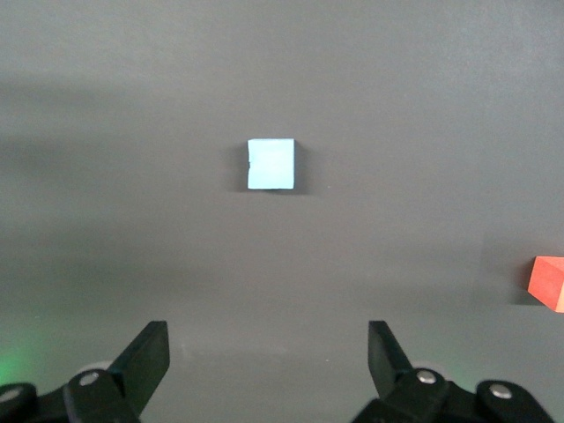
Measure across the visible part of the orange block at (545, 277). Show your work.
Physical size ~ 7.2 cm
Edge pixels: (545, 256), (545, 305)
Size in pixels = 305 - 256 = 49 px
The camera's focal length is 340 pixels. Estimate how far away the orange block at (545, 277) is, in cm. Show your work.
Depth = focal length * physical size / size in pixels = 340 * 7.2 / 49 = 50.0 cm
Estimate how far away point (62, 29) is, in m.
0.444
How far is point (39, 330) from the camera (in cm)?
55.3
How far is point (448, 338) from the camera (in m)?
0.560
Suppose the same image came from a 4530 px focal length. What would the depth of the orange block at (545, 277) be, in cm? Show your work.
Depth = focal length * physical size / size in pixels = 4530 * 7.2 / 49 = 665.6 cm
